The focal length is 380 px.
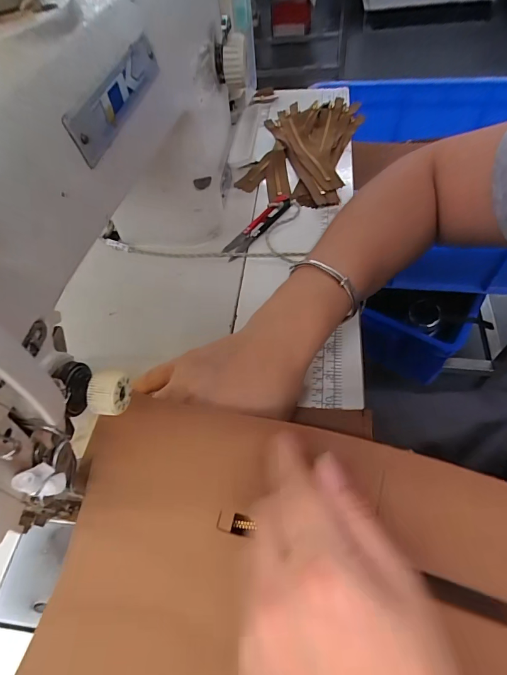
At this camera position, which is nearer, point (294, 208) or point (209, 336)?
point (209, 336)

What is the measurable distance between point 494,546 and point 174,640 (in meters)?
0.185

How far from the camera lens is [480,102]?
2.250 feet

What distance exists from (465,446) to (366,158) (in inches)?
21.47

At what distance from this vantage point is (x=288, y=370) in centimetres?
25.5

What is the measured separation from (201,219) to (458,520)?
327mm

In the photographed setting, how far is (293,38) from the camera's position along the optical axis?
200.4 centimetres

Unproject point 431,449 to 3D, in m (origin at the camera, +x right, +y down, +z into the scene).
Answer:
(0.196, 0.123, 0.413)

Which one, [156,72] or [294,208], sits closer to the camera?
[156,72]

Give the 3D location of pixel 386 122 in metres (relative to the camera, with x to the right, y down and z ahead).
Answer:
(0.255, -0.412, 0.720)

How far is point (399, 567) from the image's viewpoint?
15.9 centimetres

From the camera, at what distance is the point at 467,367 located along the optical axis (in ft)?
3.154

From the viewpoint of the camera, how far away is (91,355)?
340 millimetres

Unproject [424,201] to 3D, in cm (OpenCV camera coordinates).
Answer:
(14.3, -11.4, 31.5)

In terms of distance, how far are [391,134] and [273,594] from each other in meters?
0.803

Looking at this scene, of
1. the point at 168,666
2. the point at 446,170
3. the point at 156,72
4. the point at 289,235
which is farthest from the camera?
the point at 289,235

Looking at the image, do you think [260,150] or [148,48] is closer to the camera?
[148,48]

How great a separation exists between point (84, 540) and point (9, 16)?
28.0 cm

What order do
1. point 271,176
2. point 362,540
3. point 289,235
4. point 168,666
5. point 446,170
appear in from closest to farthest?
point 362,540, point 168,666, point 446,170, point 289,235, point 271,176

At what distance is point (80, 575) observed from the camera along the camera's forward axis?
23.4cm

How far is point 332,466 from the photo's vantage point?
190 mm

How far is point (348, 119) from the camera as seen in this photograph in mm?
503

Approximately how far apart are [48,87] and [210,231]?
0.808 ft
